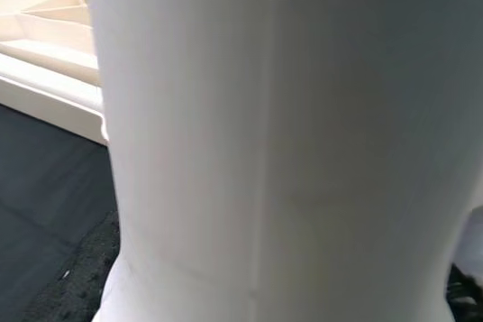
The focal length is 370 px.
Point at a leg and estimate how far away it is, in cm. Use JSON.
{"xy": [285, 183], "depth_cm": 4.9}
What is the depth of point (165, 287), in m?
0.061
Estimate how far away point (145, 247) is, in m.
0.062
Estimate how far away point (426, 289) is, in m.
0.064
